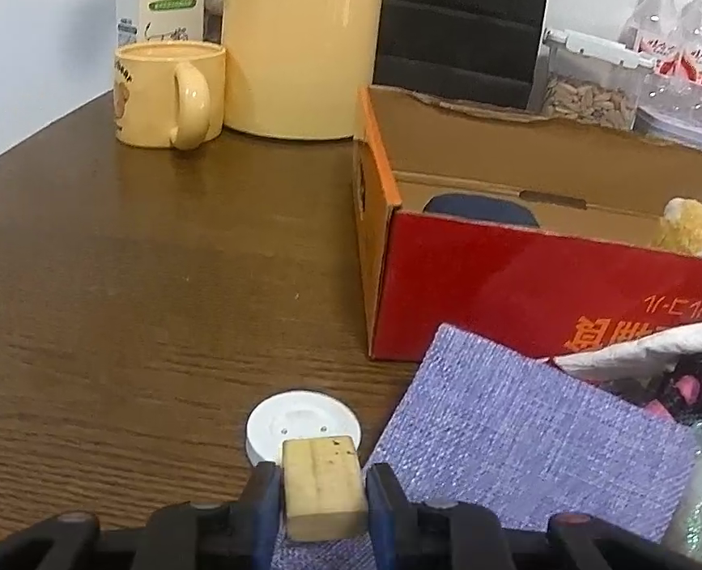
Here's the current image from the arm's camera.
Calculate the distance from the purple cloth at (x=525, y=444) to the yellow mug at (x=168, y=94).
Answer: Approximately 0.387 m.
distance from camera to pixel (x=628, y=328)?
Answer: Approximately 0.254 m.
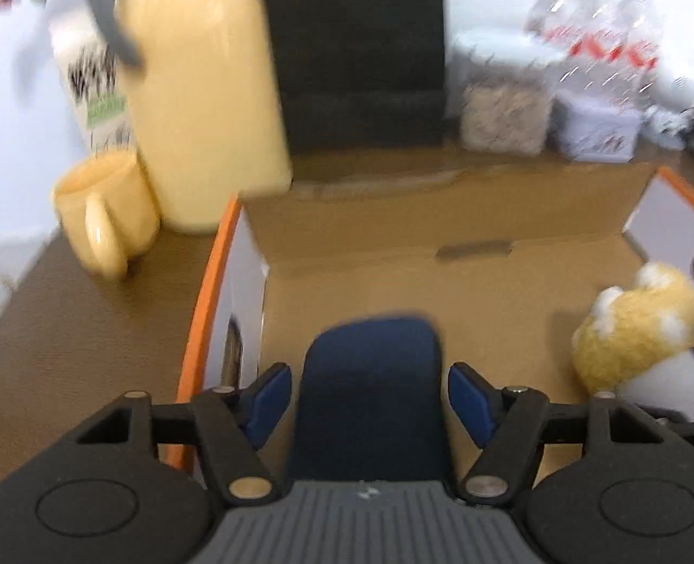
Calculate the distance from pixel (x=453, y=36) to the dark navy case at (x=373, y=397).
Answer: Approximately 0.383 m.
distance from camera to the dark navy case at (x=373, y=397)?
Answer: Approximately 0.185 m.
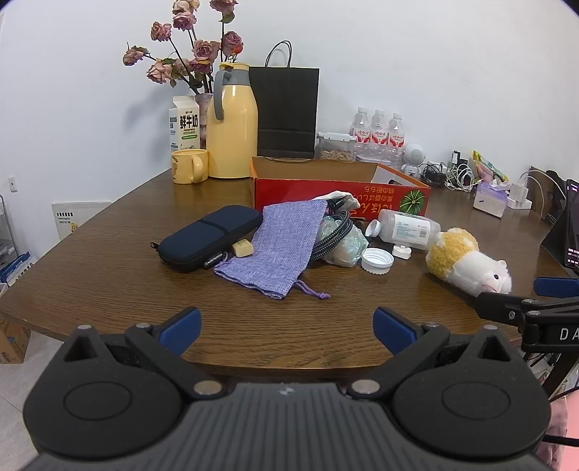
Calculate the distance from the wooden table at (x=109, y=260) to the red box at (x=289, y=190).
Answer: Approximately 0.283 m.
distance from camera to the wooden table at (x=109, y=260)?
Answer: Approximately 0.299 m.
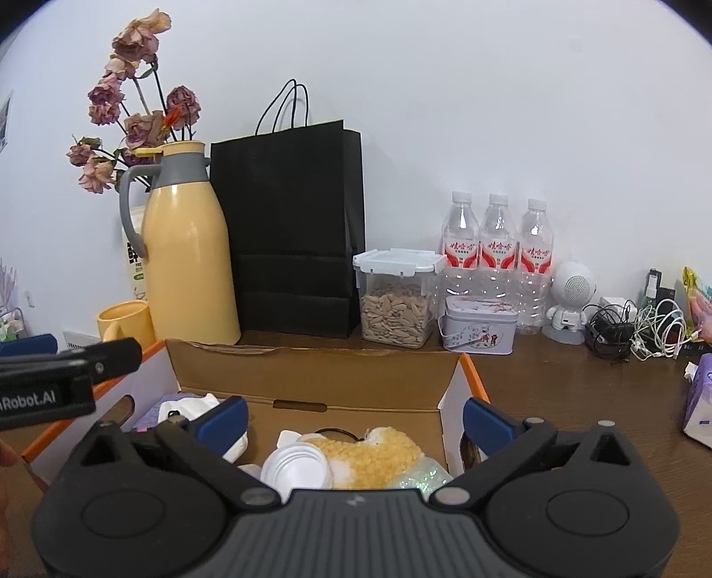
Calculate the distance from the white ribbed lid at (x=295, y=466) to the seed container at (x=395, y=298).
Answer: Approximately 0.328 m.
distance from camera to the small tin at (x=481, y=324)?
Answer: Approximately 0.443 m.
